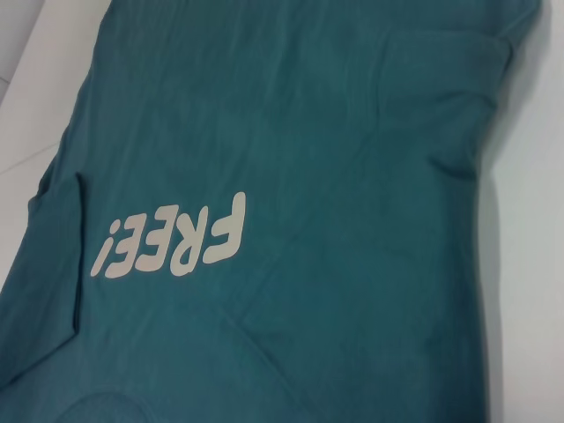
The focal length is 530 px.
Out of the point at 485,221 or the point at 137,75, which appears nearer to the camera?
the point at 485,221

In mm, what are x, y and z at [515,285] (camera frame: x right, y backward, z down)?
(96, -227, 30)

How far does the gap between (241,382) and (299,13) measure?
10.78 inches

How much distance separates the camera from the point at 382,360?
240 millimetres

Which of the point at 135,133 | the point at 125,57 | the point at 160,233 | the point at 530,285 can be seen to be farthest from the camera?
the point at 125,57

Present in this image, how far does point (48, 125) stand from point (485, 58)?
0.606 meters

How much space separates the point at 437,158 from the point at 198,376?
18.3 cm

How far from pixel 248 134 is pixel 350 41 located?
9.5 centimetres

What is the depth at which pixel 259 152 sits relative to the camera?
1.203 ft

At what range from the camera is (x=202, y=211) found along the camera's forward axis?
1.257 feet

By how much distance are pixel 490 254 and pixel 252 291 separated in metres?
0.136

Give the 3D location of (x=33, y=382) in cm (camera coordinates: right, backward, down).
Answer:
(-21.3, -45.4, 14.1)

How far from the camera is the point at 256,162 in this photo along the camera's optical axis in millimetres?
365

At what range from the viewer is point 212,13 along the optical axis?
1.671 feet

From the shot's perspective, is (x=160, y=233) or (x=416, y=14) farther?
(x=160, y=233)

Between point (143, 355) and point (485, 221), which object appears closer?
point (485, 221)

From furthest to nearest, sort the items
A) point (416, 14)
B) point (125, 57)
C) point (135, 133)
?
point (125, 57), point (135, 133), point (416, 14)

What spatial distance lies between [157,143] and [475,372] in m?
0.343

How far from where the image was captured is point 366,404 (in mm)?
236

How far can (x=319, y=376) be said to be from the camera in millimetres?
259

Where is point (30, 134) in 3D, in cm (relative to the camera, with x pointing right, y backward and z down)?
(-35.6, -75.1, -11.1)

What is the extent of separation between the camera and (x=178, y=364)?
1.096 ft

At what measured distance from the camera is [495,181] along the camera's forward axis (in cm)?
25.0
